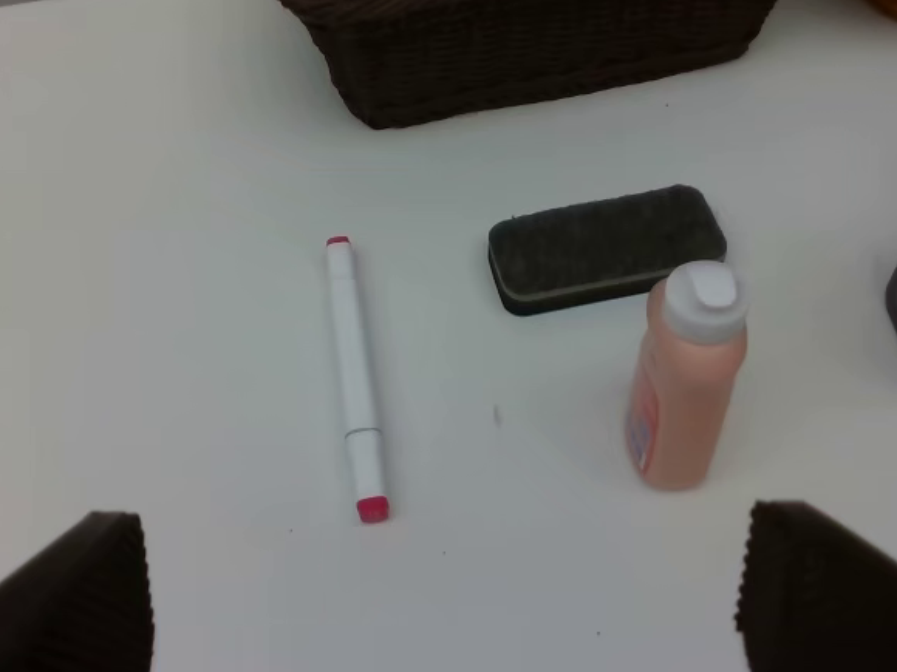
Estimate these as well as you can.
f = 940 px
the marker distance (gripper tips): 11.6 in.
